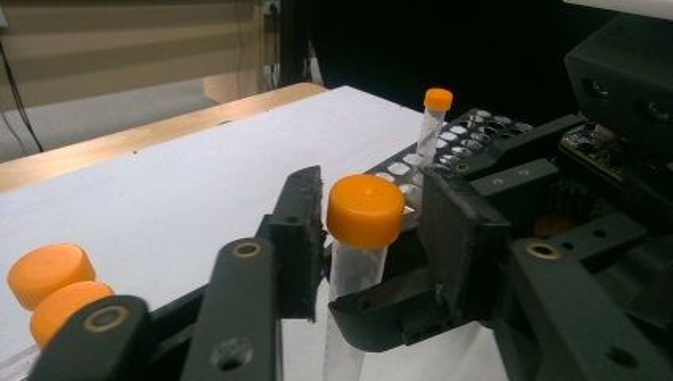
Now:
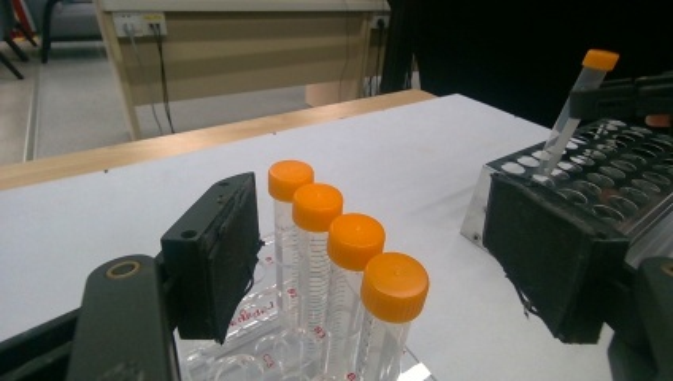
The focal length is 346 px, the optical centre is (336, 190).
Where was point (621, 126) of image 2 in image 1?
[487, 117]
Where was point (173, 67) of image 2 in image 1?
[23, 66]
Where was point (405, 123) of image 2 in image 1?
[291, 123]
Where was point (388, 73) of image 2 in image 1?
[286, 61]
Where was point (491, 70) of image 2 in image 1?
[384, 55]
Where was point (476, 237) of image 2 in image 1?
hidden
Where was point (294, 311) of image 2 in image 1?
out of view
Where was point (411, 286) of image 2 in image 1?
moved
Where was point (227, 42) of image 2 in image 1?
[94, 34]
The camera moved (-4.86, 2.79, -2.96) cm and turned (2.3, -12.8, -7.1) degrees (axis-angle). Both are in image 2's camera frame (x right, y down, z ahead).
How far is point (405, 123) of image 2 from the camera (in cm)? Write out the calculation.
Match in image 1: (291, 123)
Lens distortion: small
With the camera's turn undone = (291, 123) rotated by (-2.3, 12.8, 7.1) degrees = (376, 137)
Disparity in x = 376 - 405 = -29 px
Pixels from centre = 376 - 336 = 40 px
Depth = (focal length × move right - pixels from centre × move ahead) / disparity = (346 × (-4.86) - 40 × (-2.96)) / (-29) = (-1681.56 - (-118.4)) / (-29) = -1563.16 / (-29) = 53.9 cm
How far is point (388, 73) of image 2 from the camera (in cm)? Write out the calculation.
Match in image 1: (286, 61)
Lens distortion: small
With the camera's turn undone = (286, 61) rotated by (-2.3, 12.8, 7.1) degrees = (379, 77)
Disparity in x = 379 - 388 = -9 px, too small to triangulate
Depth ≈ 159.8 cm
